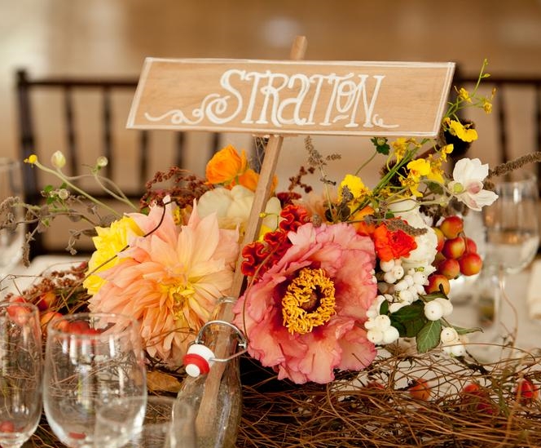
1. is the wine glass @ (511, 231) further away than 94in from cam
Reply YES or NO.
NO
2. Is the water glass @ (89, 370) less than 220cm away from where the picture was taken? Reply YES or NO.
YES
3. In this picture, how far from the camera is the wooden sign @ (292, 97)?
123.0cm
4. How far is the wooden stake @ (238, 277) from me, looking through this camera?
120.5cm
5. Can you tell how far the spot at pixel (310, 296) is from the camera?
115.9cm
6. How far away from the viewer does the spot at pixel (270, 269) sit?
113.7cm
